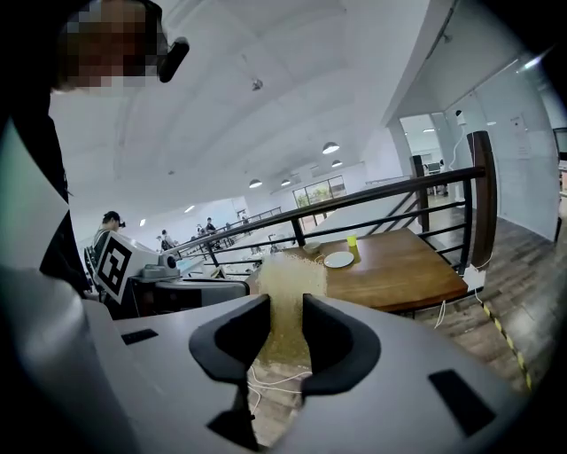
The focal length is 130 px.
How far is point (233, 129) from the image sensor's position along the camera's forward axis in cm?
313.5

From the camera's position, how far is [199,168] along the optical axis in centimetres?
405.5

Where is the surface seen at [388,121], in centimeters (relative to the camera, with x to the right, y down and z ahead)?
(235.4, -245.8, 213.5)

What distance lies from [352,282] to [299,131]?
16.730ft

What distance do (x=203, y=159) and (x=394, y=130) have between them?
5.568m

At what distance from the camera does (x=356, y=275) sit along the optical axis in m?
0.517

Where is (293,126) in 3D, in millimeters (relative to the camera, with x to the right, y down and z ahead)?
(245, -3337, 3793)

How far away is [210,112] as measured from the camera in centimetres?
229.6

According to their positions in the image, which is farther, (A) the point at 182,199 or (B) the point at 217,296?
(A) the point at 182,199

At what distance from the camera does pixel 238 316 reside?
6.4 centimetres

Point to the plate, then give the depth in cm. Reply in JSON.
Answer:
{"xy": [338, 260], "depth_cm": 67.3}

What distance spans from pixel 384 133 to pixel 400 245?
3707 mm

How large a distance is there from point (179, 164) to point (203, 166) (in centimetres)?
89.7

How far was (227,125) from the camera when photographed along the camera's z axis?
2.920 meters

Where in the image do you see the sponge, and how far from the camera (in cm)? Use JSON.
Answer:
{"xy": [288, 288], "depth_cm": 10.5}

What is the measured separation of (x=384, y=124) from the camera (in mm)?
2289

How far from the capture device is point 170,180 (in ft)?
11.362

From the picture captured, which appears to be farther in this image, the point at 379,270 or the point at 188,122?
the point at 188,122

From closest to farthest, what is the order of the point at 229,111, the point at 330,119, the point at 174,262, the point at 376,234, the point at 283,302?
the point at 283,302, the point at 174,262, the point at 376,234, the point at 229,111, the point at 330,119
